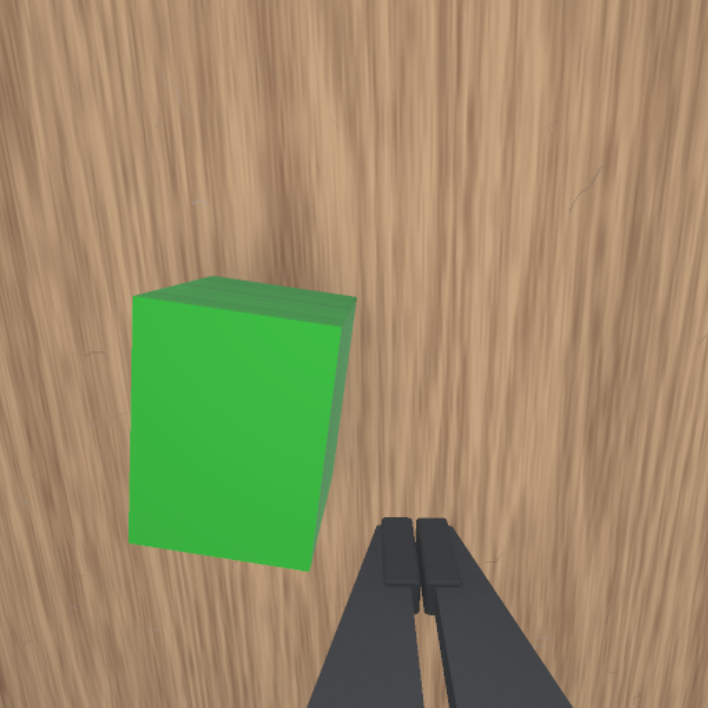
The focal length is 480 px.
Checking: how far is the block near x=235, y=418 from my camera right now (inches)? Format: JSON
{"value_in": 5.4}
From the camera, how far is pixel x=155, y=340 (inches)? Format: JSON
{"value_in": 5.3}
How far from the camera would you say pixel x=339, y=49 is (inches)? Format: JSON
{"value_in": 6.5}
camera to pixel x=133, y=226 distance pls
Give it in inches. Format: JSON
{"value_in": 7.3}
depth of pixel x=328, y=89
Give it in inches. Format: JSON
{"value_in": 6.7}
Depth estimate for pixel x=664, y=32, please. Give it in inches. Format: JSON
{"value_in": 6.2}
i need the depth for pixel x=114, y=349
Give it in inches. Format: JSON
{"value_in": 7.8}
